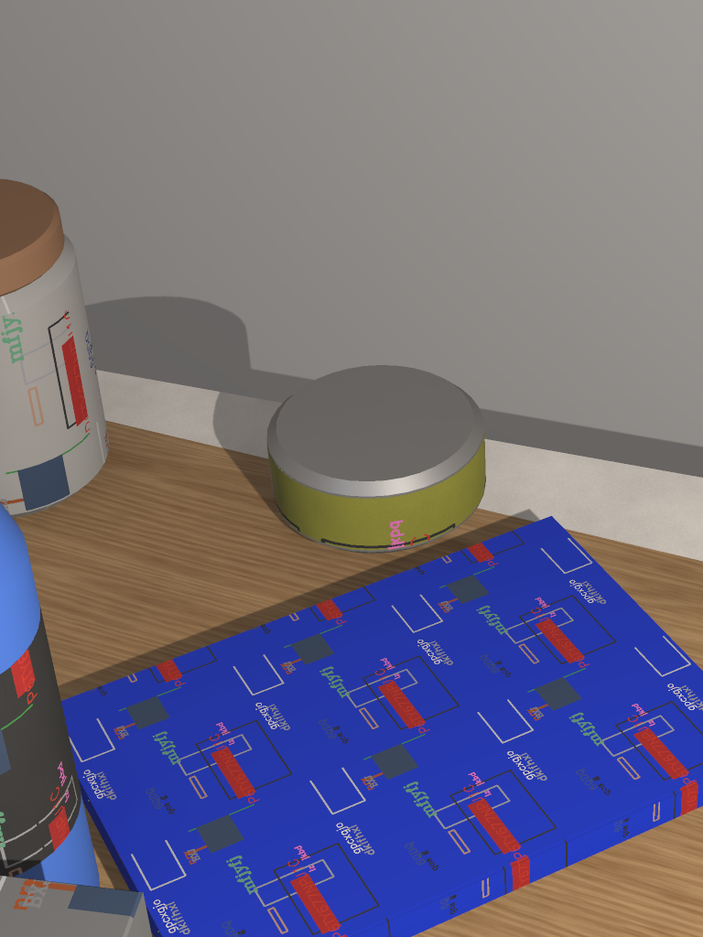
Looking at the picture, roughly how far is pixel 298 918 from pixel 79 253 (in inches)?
26.38

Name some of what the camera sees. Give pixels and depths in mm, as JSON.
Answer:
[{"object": "can", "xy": [377, 458], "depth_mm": 710}]

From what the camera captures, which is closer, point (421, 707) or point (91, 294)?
point (421, 707)

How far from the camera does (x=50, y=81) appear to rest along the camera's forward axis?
1091 mm

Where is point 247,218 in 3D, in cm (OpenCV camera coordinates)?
(-6.1, -14.6, 109.7)

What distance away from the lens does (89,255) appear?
116.0 centimetres

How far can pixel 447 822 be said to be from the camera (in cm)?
59.4

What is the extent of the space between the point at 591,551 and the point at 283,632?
0.127 m

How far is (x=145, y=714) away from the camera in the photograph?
641 mm

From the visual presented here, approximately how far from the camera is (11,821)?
1.769 ft

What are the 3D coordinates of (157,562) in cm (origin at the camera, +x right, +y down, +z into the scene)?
(-7.5, 3.6, 72.5)

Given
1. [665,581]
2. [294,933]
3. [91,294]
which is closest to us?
[294,933]

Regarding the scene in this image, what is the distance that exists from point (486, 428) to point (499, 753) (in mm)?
522

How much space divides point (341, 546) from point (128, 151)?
45.8 cm

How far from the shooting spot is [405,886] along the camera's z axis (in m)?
0.574

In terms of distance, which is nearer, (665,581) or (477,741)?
(477,741)

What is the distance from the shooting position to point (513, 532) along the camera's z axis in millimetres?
706

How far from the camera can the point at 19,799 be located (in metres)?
0.537
